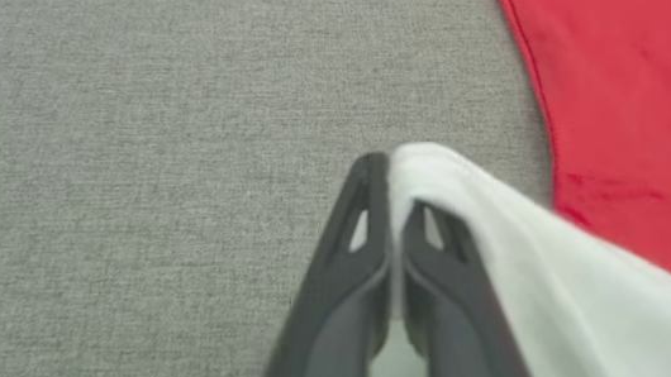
Query: What distance separates point column 408, row 29 from the camera, in meters? Tell me briefly.
Result: The distance between the lens and point column 408, row 29 is 0.241 m.
Query: distance camera point column 60, row 310
Measure in meters. Tell me briefly.
Result: The depth of point column 60, row 310 is 0.180 m.
Query: What is the distance between the camera and point column 43, row 316, in meters? Tell me briefly.
Result: The camera sees point column 43, row 316 at a depth of 0.180 m.
